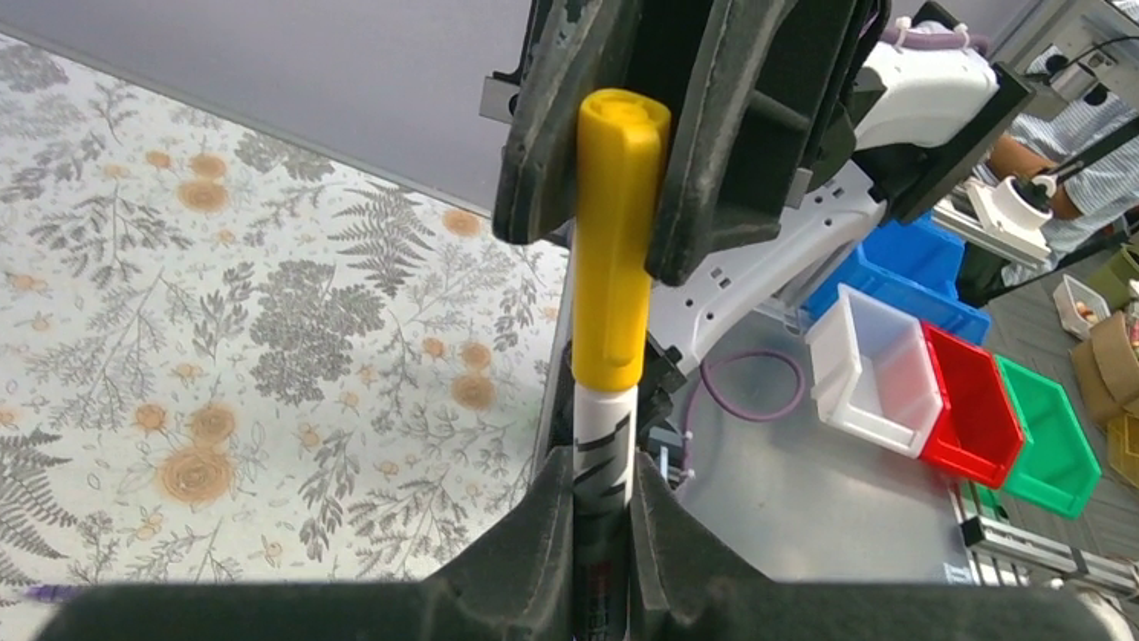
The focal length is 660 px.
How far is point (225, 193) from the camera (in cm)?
60.4
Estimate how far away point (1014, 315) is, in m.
3.21
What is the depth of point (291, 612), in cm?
3.4
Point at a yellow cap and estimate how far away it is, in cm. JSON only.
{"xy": [624, 121], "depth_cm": 7.8}
